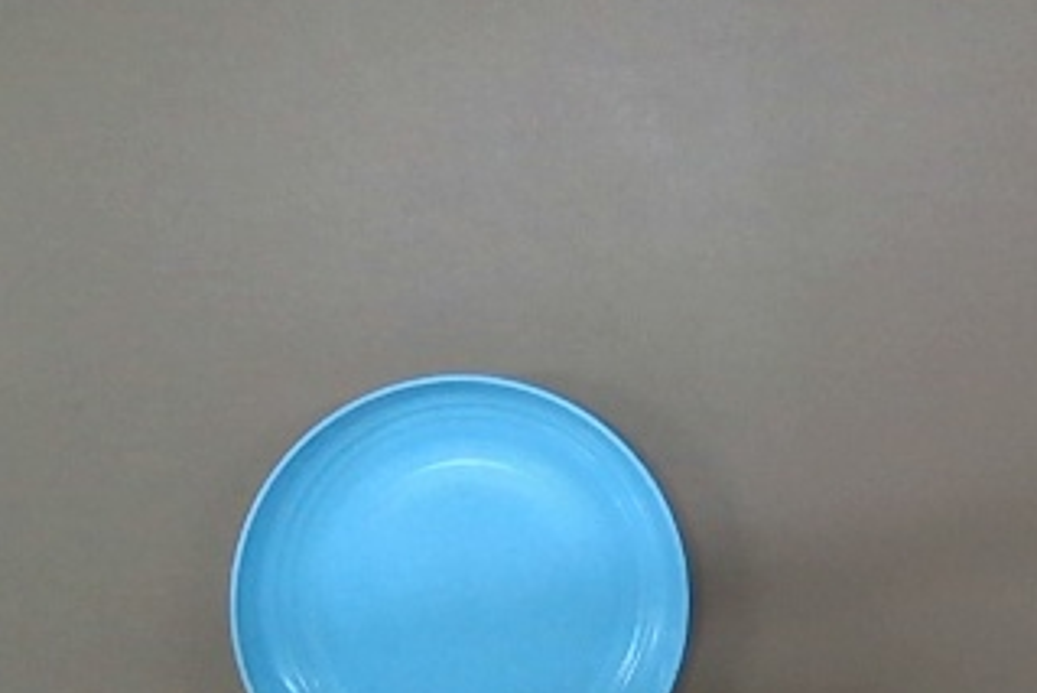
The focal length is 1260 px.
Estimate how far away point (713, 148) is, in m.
0.574
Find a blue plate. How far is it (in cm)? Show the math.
Location: (459, 570)
Edge pixels: (232, 605), (687, 605)
Apparent size = 687 - 232 = 455 px
Physical size ~ 19.8 cm
Distance = focal length * physical size / apparent size = 1260 * 19.8 / 455 = 54.8 cm
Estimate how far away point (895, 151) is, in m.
0.576
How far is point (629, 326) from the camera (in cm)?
57.2
